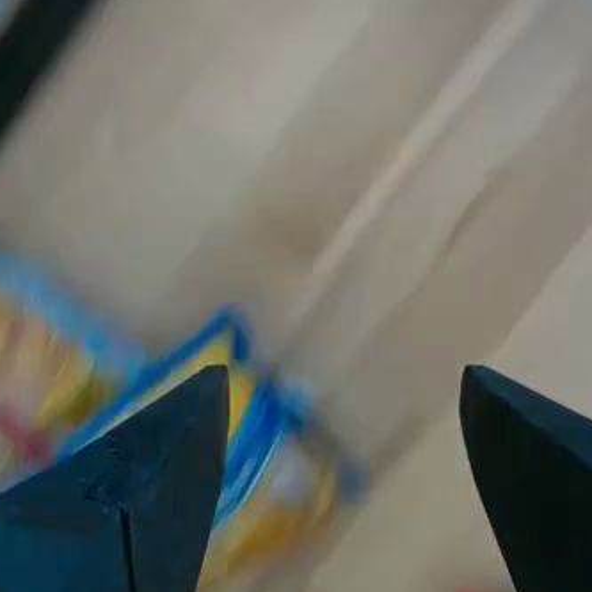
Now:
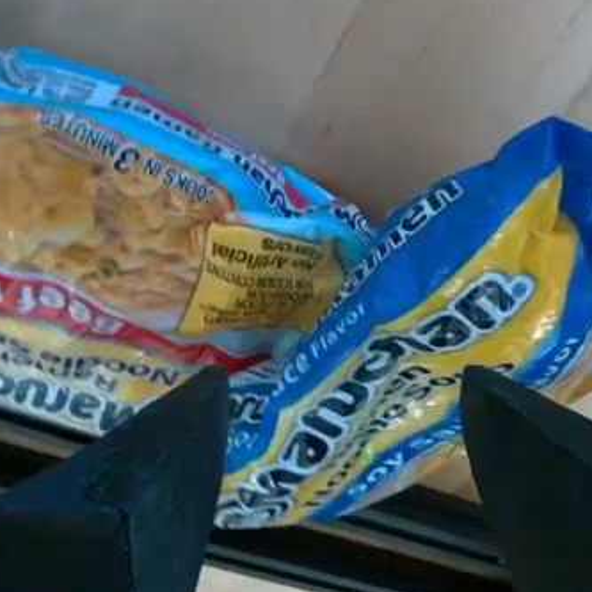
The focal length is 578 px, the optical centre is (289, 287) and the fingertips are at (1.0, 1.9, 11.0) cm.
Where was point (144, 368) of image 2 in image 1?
[0, 451]
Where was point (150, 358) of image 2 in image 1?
[6, 442]
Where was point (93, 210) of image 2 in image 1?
[4, 340]
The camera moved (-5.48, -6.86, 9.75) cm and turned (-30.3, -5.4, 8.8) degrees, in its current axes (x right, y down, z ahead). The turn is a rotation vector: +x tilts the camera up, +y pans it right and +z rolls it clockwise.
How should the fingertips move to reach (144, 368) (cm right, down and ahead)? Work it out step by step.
Same point in image 1: (0, 451)
Lens distortion: small
With the camera's turn undone = (0, 451) rotated by (30.3, 5.4, -8.8) degrees = (75, 175)
Parallax in y = 175 - 368 = -193 px
Pixels from centre = 175 - 287 = -112 px
Depth = (focal length × move down - pixels from centre × move ahead) / parallax = (578 × (-6.86) - (-112) × 9.75) / (-193) = (-3965.08 - (-1092)) / (-193) = -2873.08 / (-193) = 14.9 cm
Right of the camera = (x - centre x) × depth / focal length = (144 - 289) × 14.9 / 578 = -3.7 cm
Down from the camera = (y - centre y) × depth / focal length = (368 - 287) × 14.9 / 578 = 2.1 cm
Offset = (right, down, depth) - fingertips = (-3.7, 2.1, 14.9) - (1.0, 1.9, 11.0) = (-4.7, 0.2, 3.9) cm
Between the fingers? no
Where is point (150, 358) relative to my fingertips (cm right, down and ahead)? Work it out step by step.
Same point in image 1: (6, 442)
Lens distortion: small
With the camera's turn undone = (6, 442) rotated by (30.3, 5.4, -8.8) degrees = (77, 166)
Parallax in y = 166 - 358 = -192 px
Pixels from centre = 166 - 287 = -121 px
Depth = (focal length × move down - pixels from centre × move ahead) / parallax = (578 × (-6.86) - (-121) × 9.75) / (-192) = (-3965.08 - (-1179.75)) / (-192) = -2785.33 / (-192) = 14.5 cm
Right of the camera = (x - centre x) × depth / focal length = (150 - 289) × 14.5 / 578 = -3.5 cm
Down from the camera = (y - centre y) × depth / focal length = (358 - 287) × 14.5 / 578 = 1.8 cm
Offset = (right, down, depth) - fingertips = (-3.5, 1.8, 14.5) - (1.0, 1.9, 11.0) = (-4.5, -0.1, 3.5) cm
Between the fingers? no
